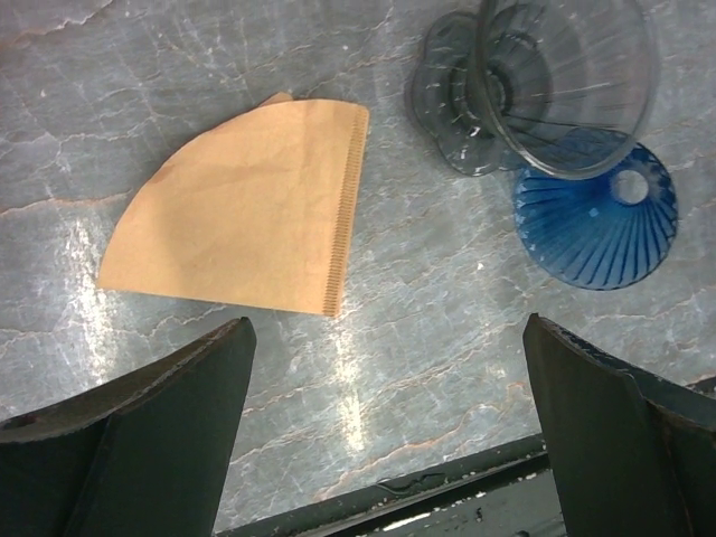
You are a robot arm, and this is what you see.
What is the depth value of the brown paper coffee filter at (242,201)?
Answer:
It's 245 millimetres away.
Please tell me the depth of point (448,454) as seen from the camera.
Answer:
306 millimetres.
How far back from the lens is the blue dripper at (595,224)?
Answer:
It's 313 millimetres away.
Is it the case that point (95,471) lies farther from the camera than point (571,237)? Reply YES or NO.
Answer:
NO
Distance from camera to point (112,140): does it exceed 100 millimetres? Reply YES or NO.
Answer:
YES
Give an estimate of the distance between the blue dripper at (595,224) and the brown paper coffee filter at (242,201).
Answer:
Best guess: 227 millimetres.
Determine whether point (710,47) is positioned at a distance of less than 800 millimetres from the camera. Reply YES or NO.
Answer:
YES
